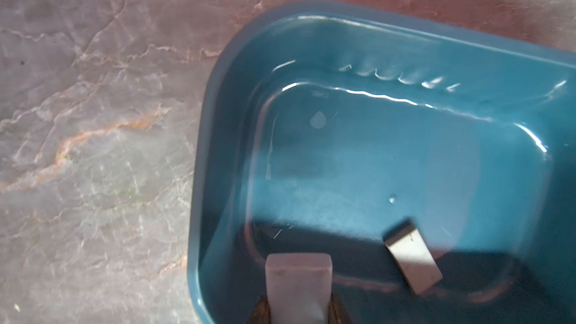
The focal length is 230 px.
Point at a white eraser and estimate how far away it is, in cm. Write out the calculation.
Pixel: (407, 246)
Edges: (398, 231), (430, 287)
Span in pixels = sqrt((430 - 398)^2 + (287 - 231)^2) = 64 px
Real span ≈ 4.8 cm
Depth = focal length * real span / span in pixels = 230 * 4.8 / 64 = 17.2 cm
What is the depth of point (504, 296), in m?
0.172
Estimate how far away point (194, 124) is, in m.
0.160
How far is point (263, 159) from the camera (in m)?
0.160
